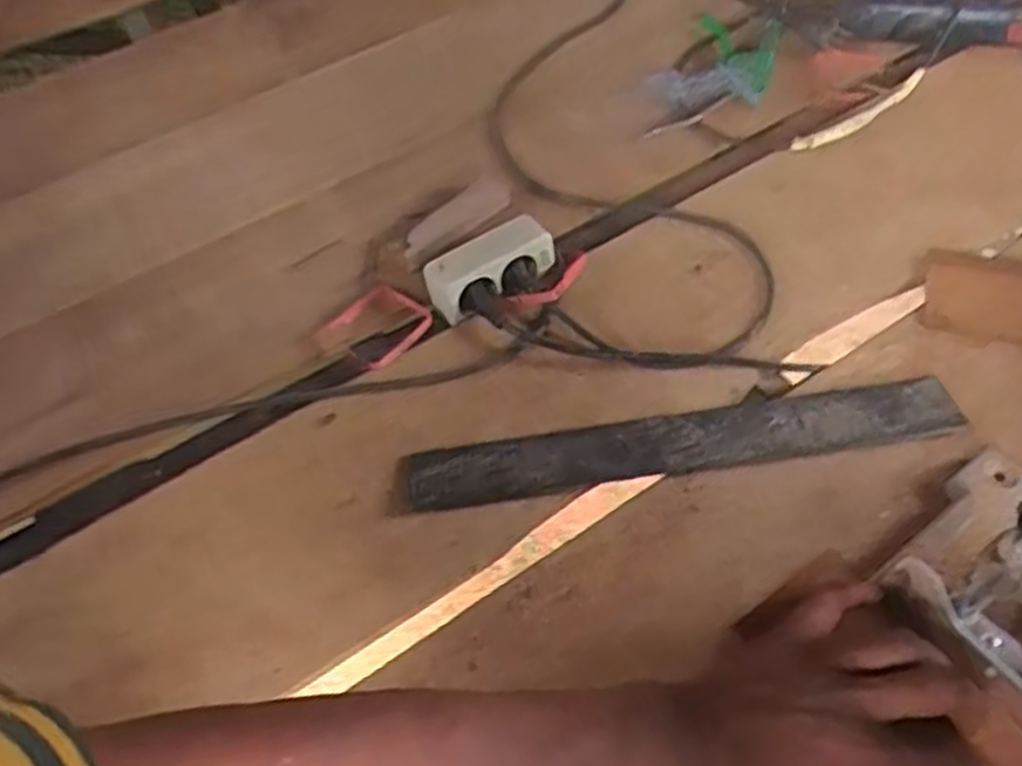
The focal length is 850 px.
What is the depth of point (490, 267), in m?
0.69
